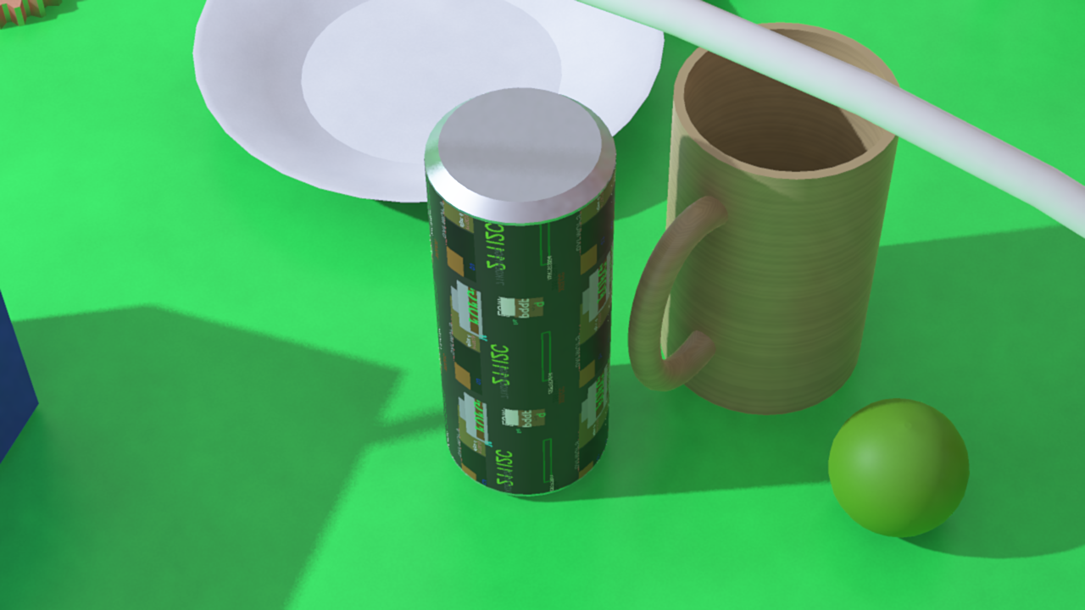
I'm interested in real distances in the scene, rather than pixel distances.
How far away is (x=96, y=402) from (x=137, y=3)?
0.671 feet

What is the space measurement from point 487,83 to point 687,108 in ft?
0.519

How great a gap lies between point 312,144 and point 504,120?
7.42 inches

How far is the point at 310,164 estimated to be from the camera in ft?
2.254

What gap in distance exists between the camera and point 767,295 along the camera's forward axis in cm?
58.8

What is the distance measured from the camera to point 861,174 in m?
0.556

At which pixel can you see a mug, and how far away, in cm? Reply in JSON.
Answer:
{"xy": [763, 235], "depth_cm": 56.9}

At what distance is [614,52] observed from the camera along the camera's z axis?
2.393 feet

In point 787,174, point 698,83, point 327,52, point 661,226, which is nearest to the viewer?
point 787,174

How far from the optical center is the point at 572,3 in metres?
0.754

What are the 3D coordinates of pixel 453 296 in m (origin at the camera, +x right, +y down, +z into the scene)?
(-0.025, -0.003, 0.547)

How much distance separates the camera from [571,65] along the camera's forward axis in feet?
2.419

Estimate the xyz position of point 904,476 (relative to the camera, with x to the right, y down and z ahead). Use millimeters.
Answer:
(108, 51, 571)

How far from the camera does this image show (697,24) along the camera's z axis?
0.341 m

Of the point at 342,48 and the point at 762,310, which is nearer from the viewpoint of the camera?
the point at 762,310

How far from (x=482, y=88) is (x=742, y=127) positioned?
14.3cm

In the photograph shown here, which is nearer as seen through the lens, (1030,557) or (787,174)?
(787,174)

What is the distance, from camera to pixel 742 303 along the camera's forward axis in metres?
0.594
